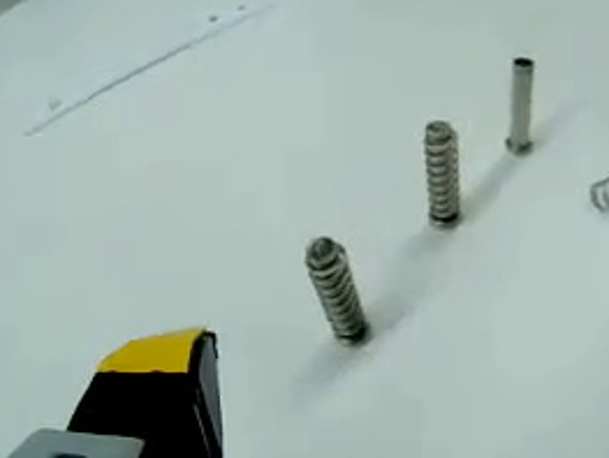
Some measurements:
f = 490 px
pixel (600,234) distance from pixel (466,89) (inches) = 6.2
farther one between pixel (538,91) and pixel (600,234) = pixel (538,91)
pixel (258,38) depth (from camera) (inches) = 17.6
pixel (522,65) camera depth (inches) = 9.3
